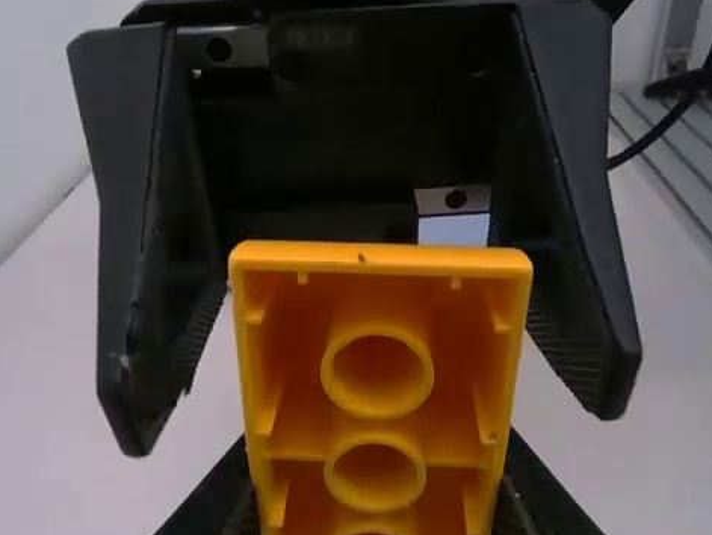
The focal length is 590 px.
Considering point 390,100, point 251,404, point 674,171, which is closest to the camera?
point 251,404

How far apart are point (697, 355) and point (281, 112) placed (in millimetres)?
405

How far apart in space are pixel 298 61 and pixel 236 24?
1.8 centimetres

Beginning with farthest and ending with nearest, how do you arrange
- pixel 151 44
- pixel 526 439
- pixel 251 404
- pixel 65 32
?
1. pixel 65 32
2. pixel 526 439
3. pixel 151 44
4. pixel 251 404

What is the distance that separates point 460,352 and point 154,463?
35.6cm

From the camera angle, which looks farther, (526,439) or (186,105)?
(526,439)

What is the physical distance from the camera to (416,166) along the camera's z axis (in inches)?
5.70

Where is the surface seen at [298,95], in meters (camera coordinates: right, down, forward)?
(-0.013, -0.039, 0.132)

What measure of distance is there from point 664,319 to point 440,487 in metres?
0.44

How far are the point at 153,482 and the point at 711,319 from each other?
0.42 metres

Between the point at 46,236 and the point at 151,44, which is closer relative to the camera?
the point at 151,44

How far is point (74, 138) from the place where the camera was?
74.4cm

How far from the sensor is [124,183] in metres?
0.09

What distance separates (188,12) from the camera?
0.13 metres

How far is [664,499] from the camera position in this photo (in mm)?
335

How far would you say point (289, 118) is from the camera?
0.446 ft

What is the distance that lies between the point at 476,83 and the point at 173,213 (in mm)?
72

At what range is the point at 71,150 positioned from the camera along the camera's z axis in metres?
0.74

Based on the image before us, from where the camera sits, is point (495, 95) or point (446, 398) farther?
point (495, 95)

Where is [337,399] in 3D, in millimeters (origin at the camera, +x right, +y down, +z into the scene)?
(-2, 16, 74)

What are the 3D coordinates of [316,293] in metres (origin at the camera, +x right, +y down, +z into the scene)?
(-0.005, 0.003, 0.072)

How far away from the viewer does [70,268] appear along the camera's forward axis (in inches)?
22.65

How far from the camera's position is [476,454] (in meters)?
0.08
